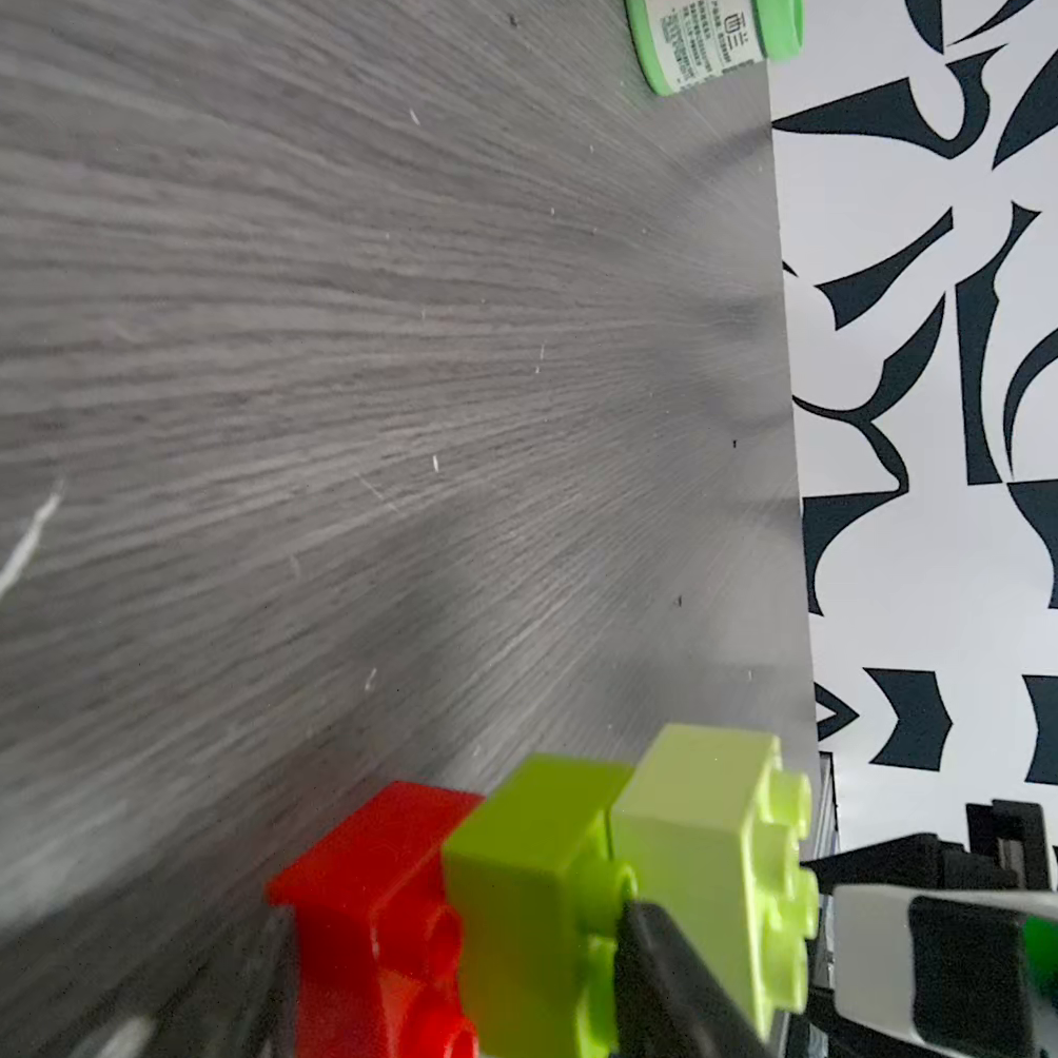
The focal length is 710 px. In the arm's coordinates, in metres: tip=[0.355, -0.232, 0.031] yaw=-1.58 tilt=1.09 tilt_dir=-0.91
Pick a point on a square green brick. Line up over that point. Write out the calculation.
Square green brick: pixel (542, 887)
Spot straight below the gripper: (428, 958)
Error right in the picture ~ 0.000 m
Error up in the picture ~ 0.012 m
Picture right, in the arm's axes = (cos(yaw), sin(yaw)) = (cos(-1.58), sin(-1.58)) = (-0.009, -1.000)
Picture up, in the arm's axes = (-sin(yaw), cos(yaw)) = (1.000, -0.009)
Move = error right * picture right + error up * picture up = 0.000 * (-0.009, -1.000) + 0.012 * (1.000, -0.009) = (0.012, 0.000) m
Target = tip + move = (0.355, -0.232) + (0.012, 0.000) = (0.367, -0.232) m
Length of the move = sqrt(0.012**2 + 0.000**2) = 0.012 m
Lined up to begin with (within 0.02 m)? 0.012 < 0.02, so yes
